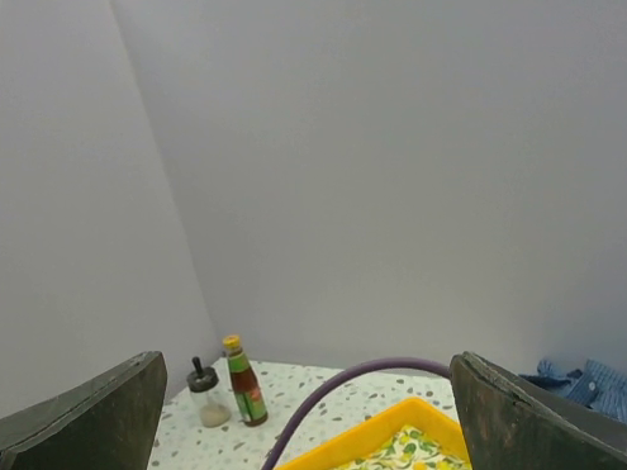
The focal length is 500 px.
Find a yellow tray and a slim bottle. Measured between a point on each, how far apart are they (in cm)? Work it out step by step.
Yellow tray: at (364, 438), depth ~ 82.6 cm
Slim bottle: at (242, 375), depth ~ 95.6 cm
Gap across the image ~ 23.5 cm
Depth gap = 95.6 - 82.6 = 13.0 cm
Straight-line distance = sqrt(gap across the image**2 + depth gap**2) = sqrt(23.5**2 + 13.0**2) = 26.9 cm
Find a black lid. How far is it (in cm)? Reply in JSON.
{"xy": [203, 379], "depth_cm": 99.4}
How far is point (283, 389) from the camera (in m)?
1.105
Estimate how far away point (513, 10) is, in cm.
71.5
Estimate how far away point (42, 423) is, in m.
0.088
